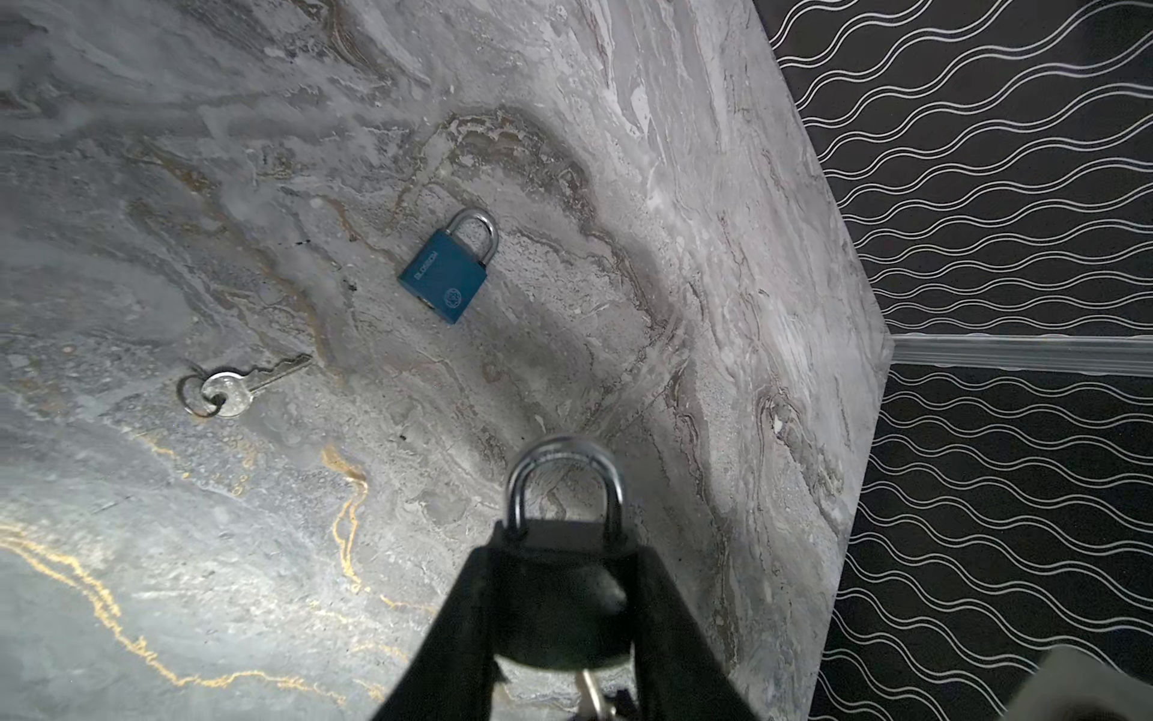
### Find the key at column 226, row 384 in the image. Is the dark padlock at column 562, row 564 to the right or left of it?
Right.

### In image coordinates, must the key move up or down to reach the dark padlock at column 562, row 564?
Down.

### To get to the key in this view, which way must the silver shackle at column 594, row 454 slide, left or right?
Left.

